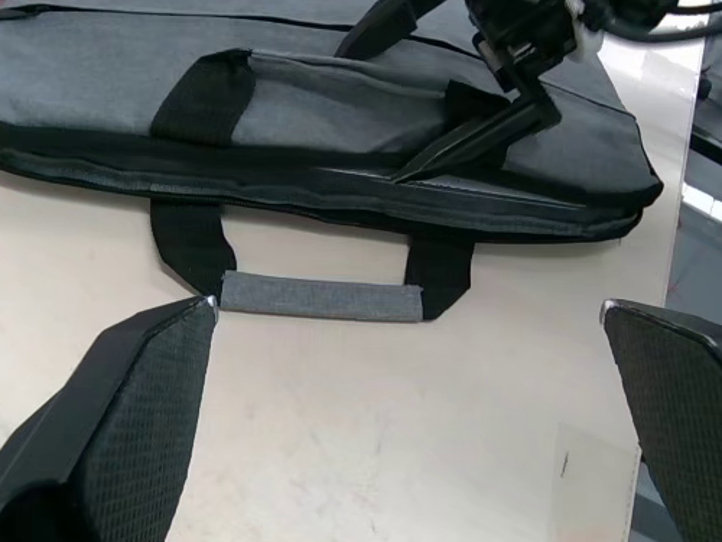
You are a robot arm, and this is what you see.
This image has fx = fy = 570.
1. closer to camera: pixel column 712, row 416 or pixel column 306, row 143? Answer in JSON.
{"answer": "pixel column 712, row 416"}
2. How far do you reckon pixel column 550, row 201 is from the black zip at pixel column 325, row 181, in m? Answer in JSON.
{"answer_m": 0.115}
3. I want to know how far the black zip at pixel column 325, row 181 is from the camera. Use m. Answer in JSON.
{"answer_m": 0.271}
